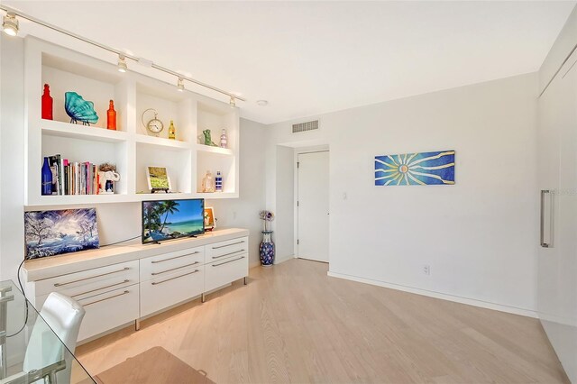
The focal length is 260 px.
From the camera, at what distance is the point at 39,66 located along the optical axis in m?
2.13

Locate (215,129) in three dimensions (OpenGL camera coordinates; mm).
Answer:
(-1125, 971, -4004)

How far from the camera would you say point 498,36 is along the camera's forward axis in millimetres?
2090

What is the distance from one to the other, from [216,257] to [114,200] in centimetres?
133

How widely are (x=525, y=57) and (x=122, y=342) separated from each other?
4.55 metres

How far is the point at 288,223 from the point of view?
508 centimetres

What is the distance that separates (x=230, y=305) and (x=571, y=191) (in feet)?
10.6

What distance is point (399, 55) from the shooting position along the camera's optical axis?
2.38 m

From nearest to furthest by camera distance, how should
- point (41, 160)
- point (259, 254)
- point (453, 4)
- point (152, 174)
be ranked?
1. point (453, 4)
2. point (41, 160)
3. point (152, 174)
4. point (259, 254)

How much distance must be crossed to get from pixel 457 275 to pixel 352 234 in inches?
54.8

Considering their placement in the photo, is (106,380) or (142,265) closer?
(106,380)

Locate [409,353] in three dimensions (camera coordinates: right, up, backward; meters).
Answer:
(1.01, -1.35, -2.16)

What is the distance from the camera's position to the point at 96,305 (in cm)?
225

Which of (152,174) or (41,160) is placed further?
(152,174)

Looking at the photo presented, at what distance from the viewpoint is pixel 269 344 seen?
7.53 ft

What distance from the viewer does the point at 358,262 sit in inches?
152

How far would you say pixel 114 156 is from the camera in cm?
280

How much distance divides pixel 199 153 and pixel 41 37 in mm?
1887

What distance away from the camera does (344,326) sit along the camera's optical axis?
2594 millimetres

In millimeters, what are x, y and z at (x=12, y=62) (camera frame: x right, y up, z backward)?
(-2244, 1051, -2098)

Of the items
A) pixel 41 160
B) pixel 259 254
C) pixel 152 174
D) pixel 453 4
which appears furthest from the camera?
pixel 259 254

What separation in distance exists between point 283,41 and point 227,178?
2.31m

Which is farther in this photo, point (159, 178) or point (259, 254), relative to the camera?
point (259, 254)
